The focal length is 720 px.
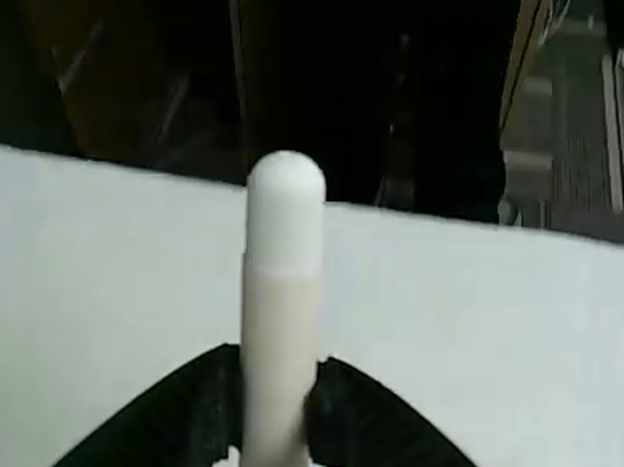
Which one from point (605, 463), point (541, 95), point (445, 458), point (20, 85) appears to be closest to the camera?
point (445, 458)

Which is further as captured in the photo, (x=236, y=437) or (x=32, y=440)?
(x=32, y=440)

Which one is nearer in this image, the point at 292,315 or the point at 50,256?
the point at 292,315

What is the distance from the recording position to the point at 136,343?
0.443 meters

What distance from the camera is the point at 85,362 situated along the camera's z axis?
436 millimetres

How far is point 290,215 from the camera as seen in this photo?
121mm

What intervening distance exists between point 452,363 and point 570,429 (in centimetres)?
7.3

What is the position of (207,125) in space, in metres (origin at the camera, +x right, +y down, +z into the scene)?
(-0.234, -0.241, 1.622)

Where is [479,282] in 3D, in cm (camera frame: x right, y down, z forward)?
(10.6, 3.1, 46.6)

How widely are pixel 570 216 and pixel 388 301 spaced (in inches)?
46.07

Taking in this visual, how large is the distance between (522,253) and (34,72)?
0.996 meters

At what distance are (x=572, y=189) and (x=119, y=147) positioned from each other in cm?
95.3

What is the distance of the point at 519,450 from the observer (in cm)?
39.9

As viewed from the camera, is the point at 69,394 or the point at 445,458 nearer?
the point at 445,458

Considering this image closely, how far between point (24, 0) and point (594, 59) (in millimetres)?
1321

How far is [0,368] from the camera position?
0.434m

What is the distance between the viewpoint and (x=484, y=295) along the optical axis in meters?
0.460

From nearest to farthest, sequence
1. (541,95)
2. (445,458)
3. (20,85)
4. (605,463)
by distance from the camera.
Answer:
(445,458)
(605,463)
(20,85)
(541,95)

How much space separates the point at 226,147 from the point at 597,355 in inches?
48.47

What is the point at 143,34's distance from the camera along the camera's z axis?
152.8cm

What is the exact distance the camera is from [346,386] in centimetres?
12.8

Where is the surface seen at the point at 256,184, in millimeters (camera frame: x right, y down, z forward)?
(-9, -8, 122)

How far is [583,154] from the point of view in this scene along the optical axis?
162.6 centimetres
